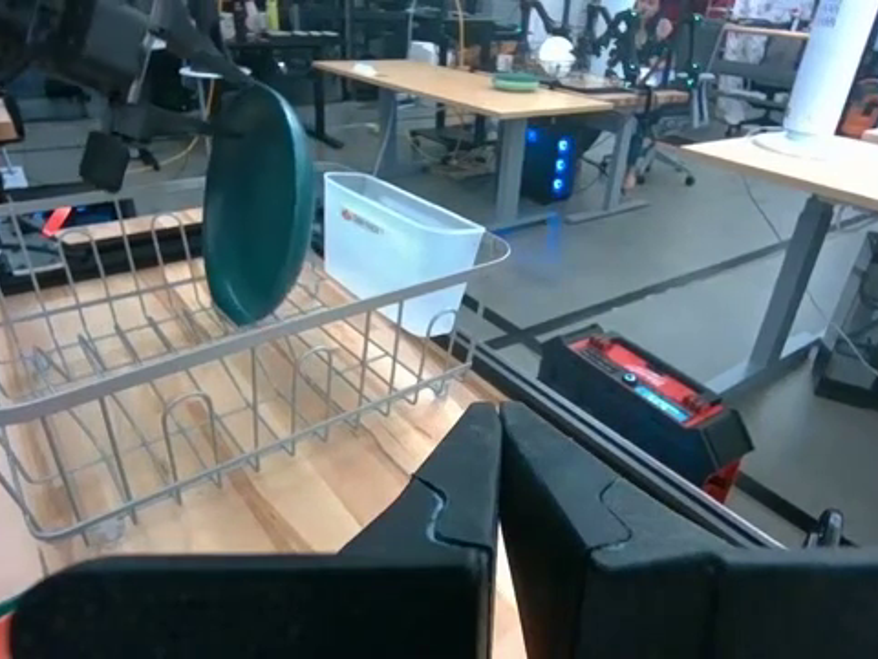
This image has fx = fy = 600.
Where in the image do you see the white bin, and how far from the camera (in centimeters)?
[399, 233], 50 cm
